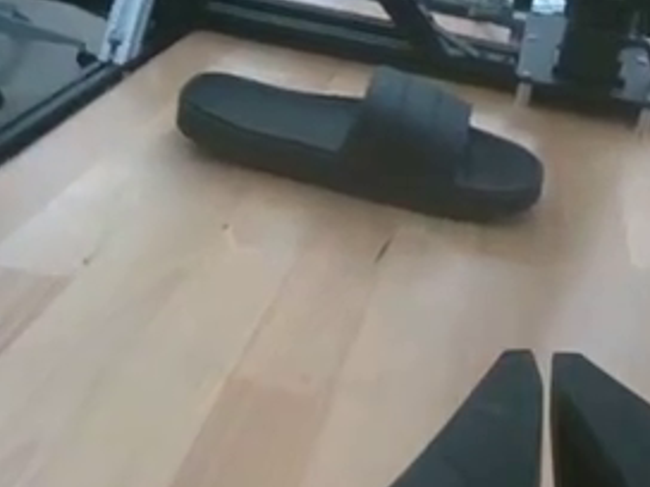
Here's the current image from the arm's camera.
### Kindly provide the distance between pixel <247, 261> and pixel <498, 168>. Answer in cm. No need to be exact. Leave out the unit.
17

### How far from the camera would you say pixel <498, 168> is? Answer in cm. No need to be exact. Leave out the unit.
48

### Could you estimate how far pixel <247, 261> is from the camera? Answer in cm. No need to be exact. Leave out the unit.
42

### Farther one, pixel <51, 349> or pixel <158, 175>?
pixel <158, 175>

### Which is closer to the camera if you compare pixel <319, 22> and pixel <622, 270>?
pixel <622, 270>

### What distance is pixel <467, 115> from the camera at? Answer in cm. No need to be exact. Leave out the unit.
49

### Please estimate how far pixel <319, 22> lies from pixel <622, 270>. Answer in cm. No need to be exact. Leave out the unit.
38

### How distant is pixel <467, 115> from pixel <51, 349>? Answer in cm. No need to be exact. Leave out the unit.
28

